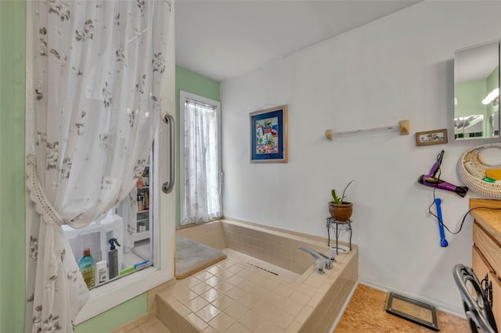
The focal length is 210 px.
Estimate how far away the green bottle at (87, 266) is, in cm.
97.4
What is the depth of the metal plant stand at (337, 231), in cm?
177.1
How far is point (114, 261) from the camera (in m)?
1.08
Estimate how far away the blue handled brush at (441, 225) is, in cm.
136.6
